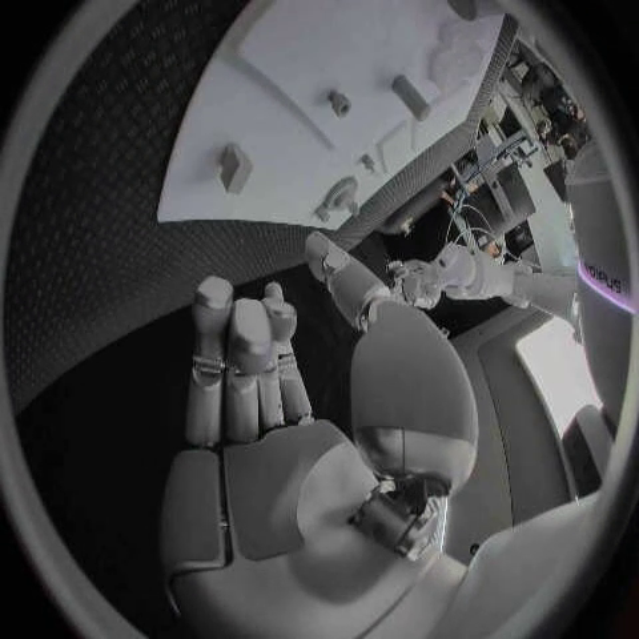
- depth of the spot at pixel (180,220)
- 4.8in
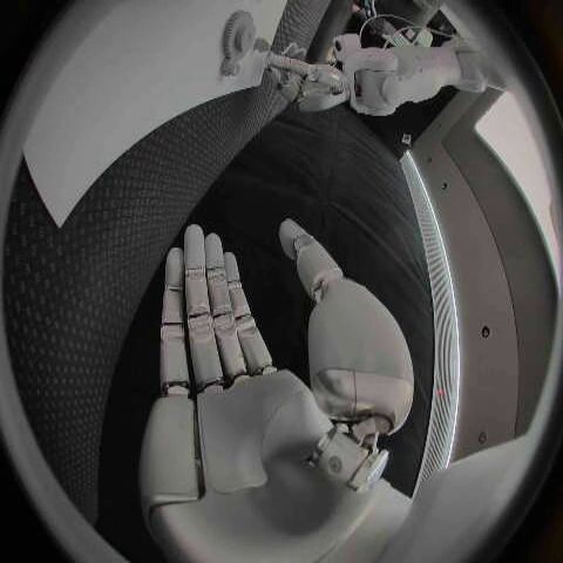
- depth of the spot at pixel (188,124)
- 5.8in
